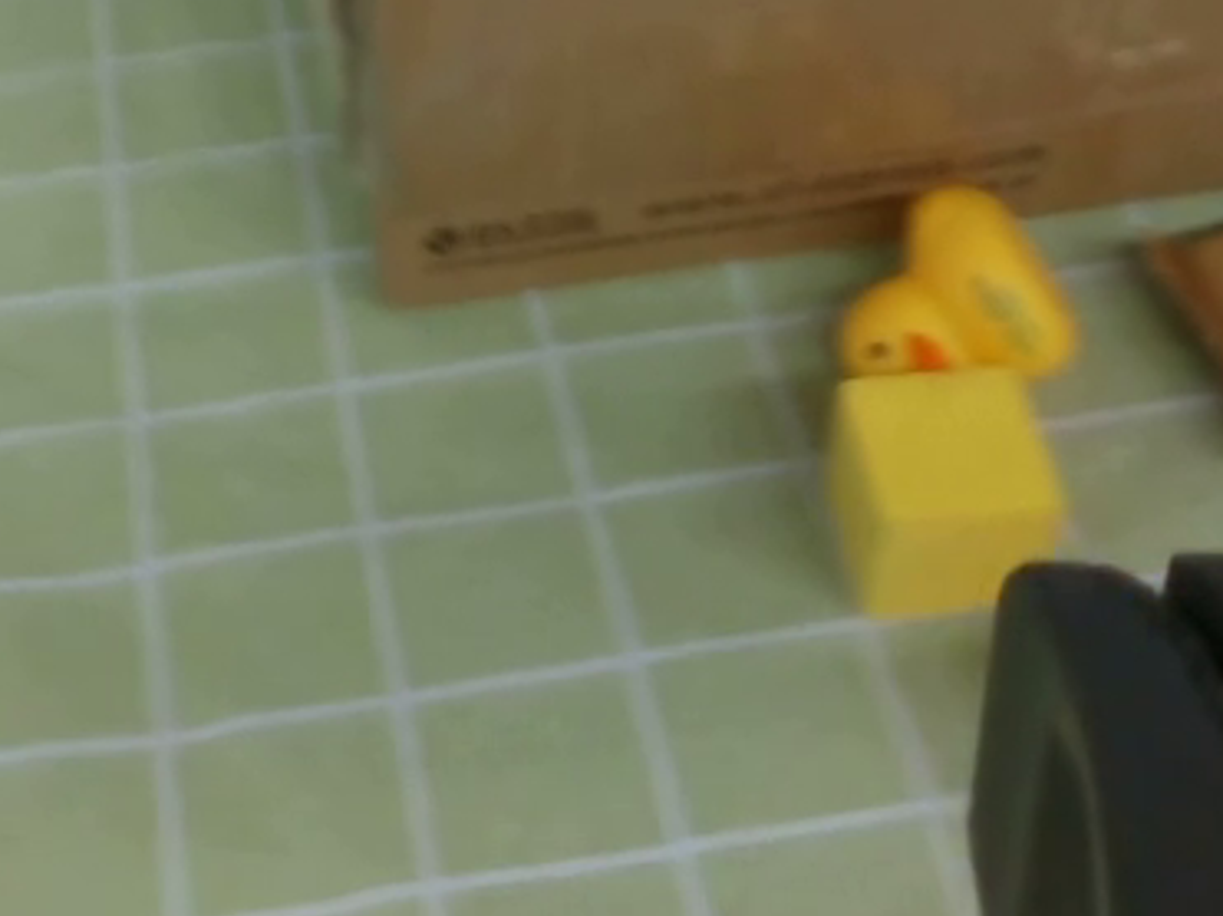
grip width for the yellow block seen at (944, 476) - 4.8 cm
